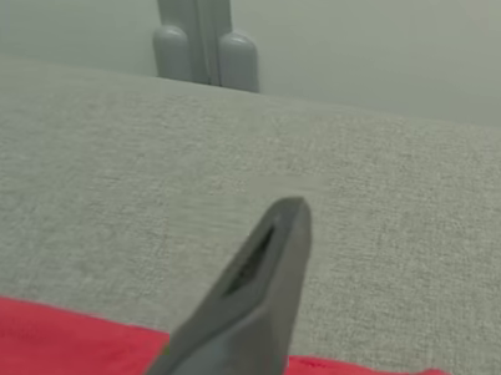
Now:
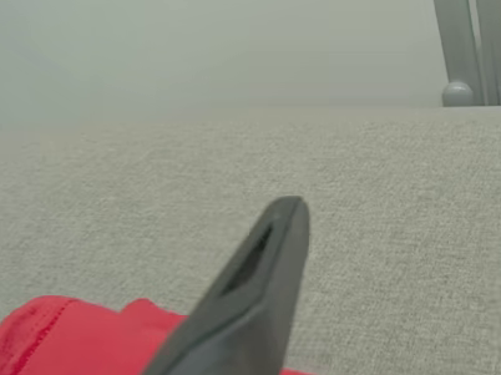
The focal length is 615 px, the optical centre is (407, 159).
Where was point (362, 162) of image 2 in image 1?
out of view
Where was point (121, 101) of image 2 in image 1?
out of view
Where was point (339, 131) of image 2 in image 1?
out of view
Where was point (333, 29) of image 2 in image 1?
out of view
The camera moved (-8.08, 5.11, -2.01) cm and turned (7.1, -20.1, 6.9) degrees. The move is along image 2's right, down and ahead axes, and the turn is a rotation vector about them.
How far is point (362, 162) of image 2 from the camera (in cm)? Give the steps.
In image 1: out of view, so can't triangulate
Estimated depth ≈ 37.6 cm
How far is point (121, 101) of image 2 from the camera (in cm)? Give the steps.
In image 1: out of view, so can't triangulate
Estimated depth ≈ 93.3 cm
